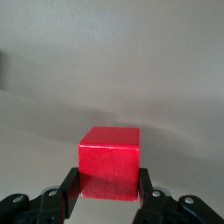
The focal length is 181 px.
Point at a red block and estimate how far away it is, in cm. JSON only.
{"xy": [109, 161], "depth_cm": 14.6}
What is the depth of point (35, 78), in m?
0.24
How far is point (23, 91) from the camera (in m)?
0.25
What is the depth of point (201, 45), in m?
0.21
